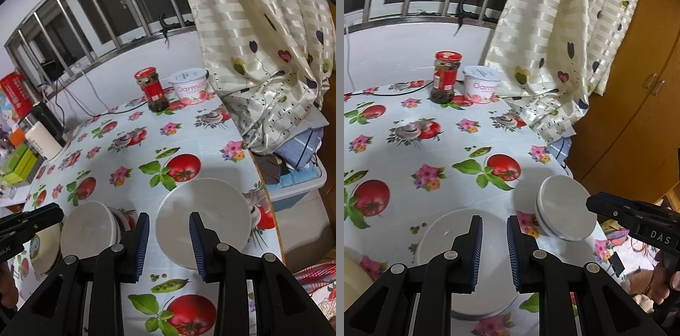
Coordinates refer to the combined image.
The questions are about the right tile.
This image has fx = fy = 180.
Estimate the distance that separates the yogurt tub located at 483,84 and the point at 357,194. Give it in meters. Tell me briefly. -> roughly 0.385 m
If I'm looking through this camera, how far away is the point at 397,112, in meters? Tell me briefly. -> 0.343 m or so.
Give the 3D distance separating the red-lidded jar located at 446,77 and the curtain located at 551,57. Give it in meters. Tell me briefly. -> Close to 0.442 m.
